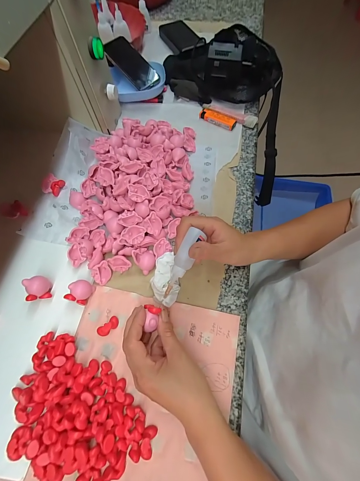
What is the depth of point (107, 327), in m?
0.309
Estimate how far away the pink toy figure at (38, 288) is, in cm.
31.9
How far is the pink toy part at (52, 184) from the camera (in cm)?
39.6
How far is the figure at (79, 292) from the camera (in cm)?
32.7
